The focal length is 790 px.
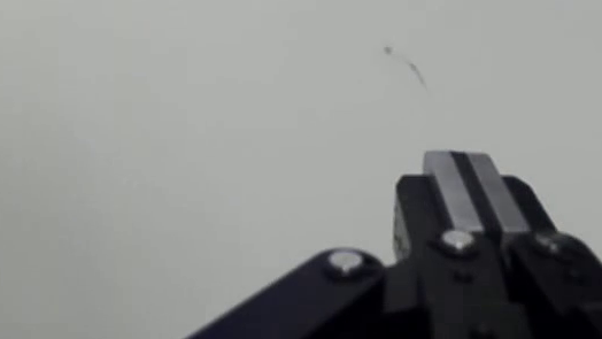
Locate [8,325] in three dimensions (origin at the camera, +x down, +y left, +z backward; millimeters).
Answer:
(76, 143, -394)

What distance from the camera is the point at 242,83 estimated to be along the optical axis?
30.7cm

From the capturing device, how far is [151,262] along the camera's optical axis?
0.358 metres

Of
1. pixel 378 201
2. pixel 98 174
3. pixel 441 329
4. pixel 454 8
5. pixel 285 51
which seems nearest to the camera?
pixel 441 329

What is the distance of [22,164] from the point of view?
1.143 ft

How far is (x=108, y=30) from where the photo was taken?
31.0cm

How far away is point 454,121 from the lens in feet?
0.973

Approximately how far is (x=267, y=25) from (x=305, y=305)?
197 millimetres

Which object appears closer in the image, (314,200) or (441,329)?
(441,329)

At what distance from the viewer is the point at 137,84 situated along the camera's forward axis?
12.52 inches

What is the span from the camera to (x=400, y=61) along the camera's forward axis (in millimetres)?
290

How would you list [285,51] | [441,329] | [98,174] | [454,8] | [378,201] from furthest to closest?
1. [98,174]
2. [378,201]
3. [285,51]
4. [454,8]
5. [441,329]

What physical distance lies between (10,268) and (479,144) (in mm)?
227

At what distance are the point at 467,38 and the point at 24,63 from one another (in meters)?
0.180

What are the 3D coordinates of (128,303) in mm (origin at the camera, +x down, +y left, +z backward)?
(62, 80, -372)

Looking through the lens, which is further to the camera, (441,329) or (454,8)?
(454,8)

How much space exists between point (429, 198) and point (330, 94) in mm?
154

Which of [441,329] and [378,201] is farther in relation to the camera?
[378,201]

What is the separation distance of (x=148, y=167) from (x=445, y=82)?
5.12 inches

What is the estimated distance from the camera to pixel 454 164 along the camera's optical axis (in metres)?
0.165

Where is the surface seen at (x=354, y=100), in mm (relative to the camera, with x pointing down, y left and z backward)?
(-27, -21, -301)

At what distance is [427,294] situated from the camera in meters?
0.113

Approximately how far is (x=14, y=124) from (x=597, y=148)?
23.9 cm
